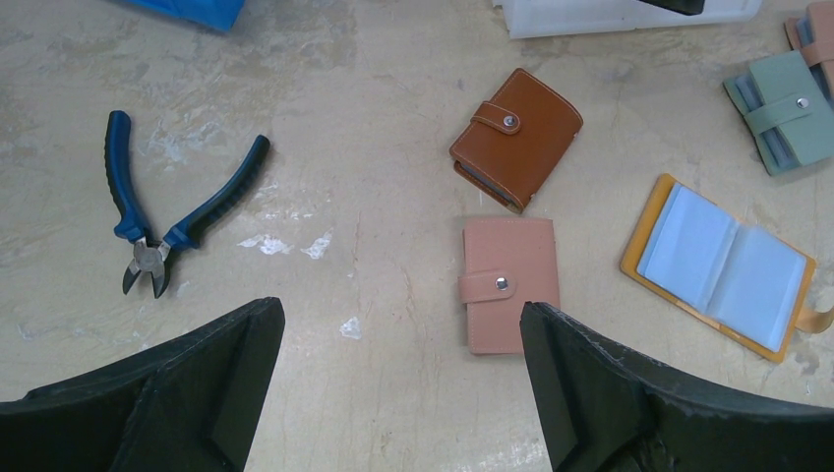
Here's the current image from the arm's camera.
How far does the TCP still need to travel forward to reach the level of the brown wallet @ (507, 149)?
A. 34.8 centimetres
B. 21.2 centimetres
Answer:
B
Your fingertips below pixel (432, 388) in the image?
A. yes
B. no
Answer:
B
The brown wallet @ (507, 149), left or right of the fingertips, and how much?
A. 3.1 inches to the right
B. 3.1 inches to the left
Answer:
A
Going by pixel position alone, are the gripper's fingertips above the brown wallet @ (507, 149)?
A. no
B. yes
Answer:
A
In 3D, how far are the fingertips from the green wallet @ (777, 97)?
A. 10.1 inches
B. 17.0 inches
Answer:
B
